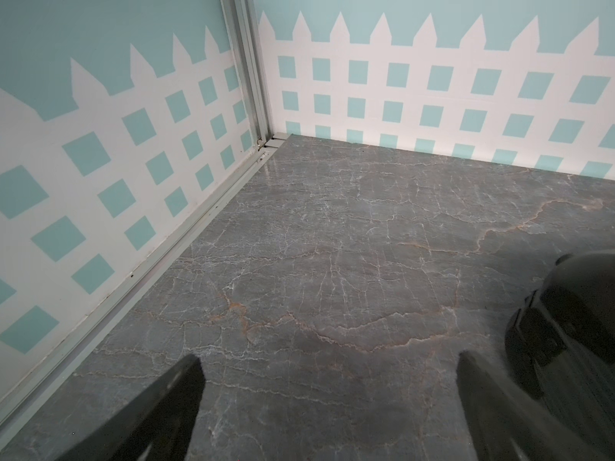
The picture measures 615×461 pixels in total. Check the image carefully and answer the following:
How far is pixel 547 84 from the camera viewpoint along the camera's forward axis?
0.300 metres

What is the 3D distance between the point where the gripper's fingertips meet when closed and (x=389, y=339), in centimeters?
11.9

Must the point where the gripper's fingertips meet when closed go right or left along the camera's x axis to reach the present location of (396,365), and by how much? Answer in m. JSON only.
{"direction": "right", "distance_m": 0.056}

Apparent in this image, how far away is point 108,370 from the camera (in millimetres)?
204

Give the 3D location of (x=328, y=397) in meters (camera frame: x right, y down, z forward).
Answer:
(0.015, 0.105, 0.175)

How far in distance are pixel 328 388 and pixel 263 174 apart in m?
0.270

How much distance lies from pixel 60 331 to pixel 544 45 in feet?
1.980

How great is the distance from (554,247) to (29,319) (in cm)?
49.7

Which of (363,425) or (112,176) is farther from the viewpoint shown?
(112,176)

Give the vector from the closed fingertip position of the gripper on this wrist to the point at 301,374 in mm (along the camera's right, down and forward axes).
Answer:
(-11, 48, 91)

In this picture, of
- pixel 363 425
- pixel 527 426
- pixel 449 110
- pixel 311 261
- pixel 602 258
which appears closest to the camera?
pixel 527 426

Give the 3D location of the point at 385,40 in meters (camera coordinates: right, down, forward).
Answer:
(0.107, -0.242, 0.336)

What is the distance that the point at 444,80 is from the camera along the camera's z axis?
1.113 ft

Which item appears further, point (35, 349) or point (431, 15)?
point (431, 15)

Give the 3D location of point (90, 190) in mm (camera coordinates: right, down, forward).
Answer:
(-213, -38, 273)

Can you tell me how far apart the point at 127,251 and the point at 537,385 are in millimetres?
393

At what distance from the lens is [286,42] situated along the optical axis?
38.4 centimetres

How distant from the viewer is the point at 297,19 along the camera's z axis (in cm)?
36.0

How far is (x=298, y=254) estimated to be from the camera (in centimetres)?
26.2

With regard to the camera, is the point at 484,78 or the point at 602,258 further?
the point at 484,78

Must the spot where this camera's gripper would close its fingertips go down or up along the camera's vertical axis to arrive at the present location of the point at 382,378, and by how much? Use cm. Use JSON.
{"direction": "down", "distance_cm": 4.9}

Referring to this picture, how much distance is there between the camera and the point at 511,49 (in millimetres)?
293

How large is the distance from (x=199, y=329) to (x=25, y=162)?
0.623ft

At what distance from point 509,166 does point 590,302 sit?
295 millimetres

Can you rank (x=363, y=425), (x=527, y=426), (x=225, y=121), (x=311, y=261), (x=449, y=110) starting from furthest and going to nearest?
1. (x=225, y=121)
2. (x=449, y=110)
3. (x=311, y=261)
4. (x=363, y=425)
5. (x=527, y=426)

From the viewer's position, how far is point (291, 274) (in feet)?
0.812

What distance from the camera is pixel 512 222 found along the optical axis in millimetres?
266
